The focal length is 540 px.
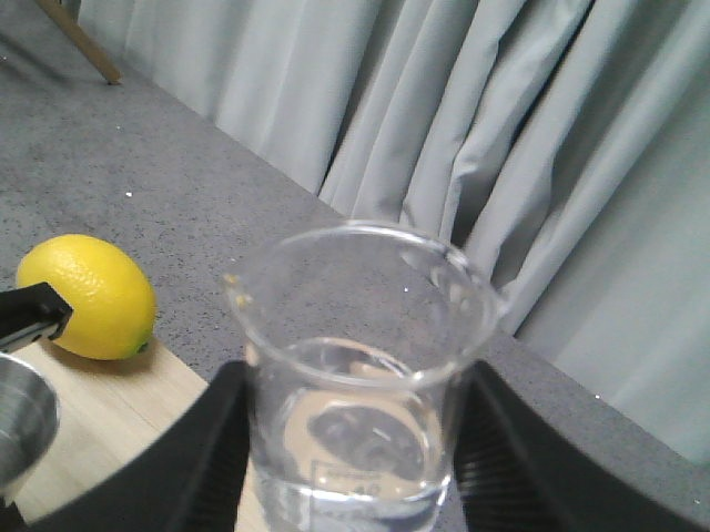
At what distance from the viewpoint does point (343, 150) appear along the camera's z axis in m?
0.657

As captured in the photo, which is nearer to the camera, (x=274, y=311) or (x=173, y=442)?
(x=173, y=442)

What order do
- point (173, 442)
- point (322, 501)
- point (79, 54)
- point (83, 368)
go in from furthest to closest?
point (79, 54) → point (83, 368) → point (322, 501) → point (173, 442)

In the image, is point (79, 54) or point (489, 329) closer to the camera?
point (489, 329)

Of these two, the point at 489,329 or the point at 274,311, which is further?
the point at 489,329

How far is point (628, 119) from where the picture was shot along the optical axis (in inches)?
18.54

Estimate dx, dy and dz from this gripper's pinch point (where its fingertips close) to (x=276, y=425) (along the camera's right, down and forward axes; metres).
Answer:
(-0.016, 0.000, -0.015)

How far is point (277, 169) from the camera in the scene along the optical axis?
70.5cm

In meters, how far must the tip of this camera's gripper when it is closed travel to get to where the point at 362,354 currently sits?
0.013

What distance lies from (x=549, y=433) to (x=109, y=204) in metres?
0.496

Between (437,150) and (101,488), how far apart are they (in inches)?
20.66

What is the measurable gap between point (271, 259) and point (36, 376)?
0.085m

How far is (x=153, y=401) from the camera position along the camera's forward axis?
1.069 feet

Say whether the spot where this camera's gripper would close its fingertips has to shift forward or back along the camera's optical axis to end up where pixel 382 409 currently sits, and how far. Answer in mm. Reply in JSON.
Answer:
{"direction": "back", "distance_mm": 20}

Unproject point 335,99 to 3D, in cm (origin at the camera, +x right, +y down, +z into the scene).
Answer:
(-2.7, -18.0, 63.3)

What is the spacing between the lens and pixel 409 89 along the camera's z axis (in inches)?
22.12

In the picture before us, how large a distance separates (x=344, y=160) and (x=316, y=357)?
1.792 feet

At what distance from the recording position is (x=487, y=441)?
0.312 feet

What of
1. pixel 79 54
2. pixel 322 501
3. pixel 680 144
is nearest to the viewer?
pixel 322 501

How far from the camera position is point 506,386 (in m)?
0.103

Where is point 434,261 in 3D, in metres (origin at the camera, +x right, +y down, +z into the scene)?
(0.016, 0.001, 0.116)

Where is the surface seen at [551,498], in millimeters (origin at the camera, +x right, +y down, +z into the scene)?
(24, 31, 69)

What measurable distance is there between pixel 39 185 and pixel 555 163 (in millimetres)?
473

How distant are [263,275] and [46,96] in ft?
2.098

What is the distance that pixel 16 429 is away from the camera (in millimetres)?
149

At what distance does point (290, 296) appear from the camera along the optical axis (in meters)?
0.115

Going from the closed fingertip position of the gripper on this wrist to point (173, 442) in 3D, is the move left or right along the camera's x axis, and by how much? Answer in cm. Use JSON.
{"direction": "left", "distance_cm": 2.9}
